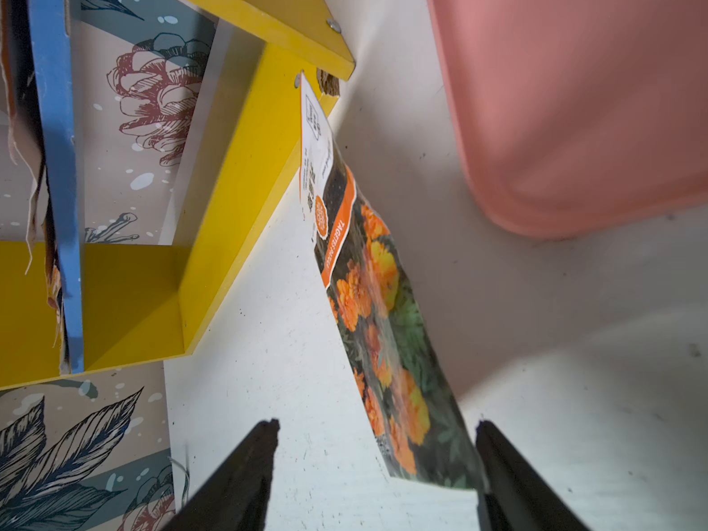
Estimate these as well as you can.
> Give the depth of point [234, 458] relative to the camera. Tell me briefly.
The distance from the camera to point [234, 458] is 3.2in.
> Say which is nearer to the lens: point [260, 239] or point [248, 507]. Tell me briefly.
Comparing how far point [260, 239] and point [248, 507] are from the camera, the nearer is point [248, 507].
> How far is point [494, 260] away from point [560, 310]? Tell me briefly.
The estimated distance from point [560, 310] to point [494, 260] is 1.2in.
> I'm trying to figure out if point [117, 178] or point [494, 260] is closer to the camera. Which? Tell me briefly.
Comparing how far point [117, 178] and point [494, 260] are from the camera, the nearer is point [494, 260].
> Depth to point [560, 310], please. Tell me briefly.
The range from the camera to point [560, 310] is 4.2in.
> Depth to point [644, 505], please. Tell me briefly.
From the viewpoint of this photo, point [644, 505] is 3.6in away.
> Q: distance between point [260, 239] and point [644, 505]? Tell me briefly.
The distance from point [260, 239] to point [644, 505] is 11.9in.
